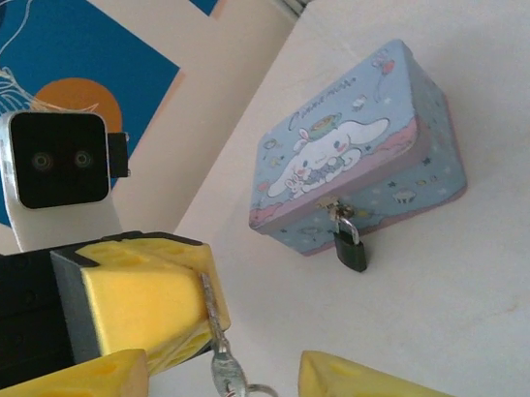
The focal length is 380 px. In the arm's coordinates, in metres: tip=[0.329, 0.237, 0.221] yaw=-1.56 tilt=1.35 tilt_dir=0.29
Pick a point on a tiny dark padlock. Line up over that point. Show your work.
Tiny dark padlock: at (350, 247)
Going straight down, the gripper lands: below the image
Error right in the image ≈ -0.050 m
Error up in the image ≈ 0.173 m
Image right, in the arm's axes = (cos(yaw), sin(yaw)) = (cos(-1.56), sin(-1.56)) = (0.011, -1.000)
Image up, in the arm's axes = (-sin(yaw), cos(yaw)) = (1.000, 0.011)
Move = error right × image right + error up × image up = -0.050 × (0.011, -1.000) + 0.173 × (1.000, 0.011) = (0.172, 0.052) m
Target = tip + move = (0.329, 0.237) + (0.172, 0.052) = (0.501, 0.289) m
Length of the move = √(0.172² + 0.052²) = 0.180 m
Lined up before moving (within 0.02 m)? 0.180 ≥ 0.02, so no
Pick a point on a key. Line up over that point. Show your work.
Key: at (230, 377)
Going straight down, the gripper lands: below the image
Error right in the image ≈ -0.016 m
Error up in the image ≈ 0.006 m
Image right, in the arm's axes = (cos(yaw), sin(yaw)) = (cos(-1.56), sin(-1.56)) = (0.011, -1.000)
Image up, in the arm's axes = (-sin(yaw), cos(yaw)) = (1.000, 0.011)
Move = error right × image right + error up × image up = -0.016 × (0.011, -1.000) + 0.006 × (1.000, 0.011) = (0.006, 0.016) m
Target = tip + move = (0.329, 0.237) + (0.006, 0.016) = (0.335, 0.253) m
Length of the move = √(0.006² + 0.016²) = 0.017 m
Lined up before moving (within 0.02 m)? 0.017 < 0.02, so yes
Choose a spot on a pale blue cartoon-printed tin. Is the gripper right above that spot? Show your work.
Pale blue cartoon-printed tin: at (371, 147)
Going straight down, the gripper lands: below the image
Error right in the image ≈ 0.014 m
Error up in the image ≈ 0.201 m
Image right, in the arm's axes = (cos(yaw), sin(yaw)) = (cos(-1.56), sin(-1.56)) = (0.011, -1.000)
Image up, in the arm's axes = (-sin(yaw), cos(yaw)) = (1.000, 0.011)
Move = error right × image right + error up × image up = 0.014 × (0.011, -1.000) + 0.201 × (1.000, 0.011) = (0.201, -0.012) m
Target = tip + move = (0.329, 0.237) + (0.201, -0.012) = (0.530, 0.225) m
Length of the move = √(0.201² + (-0.012)²) = 0.201 m
Lined up (within 0.02 m)? 0.201 ≥ 0.02, so no
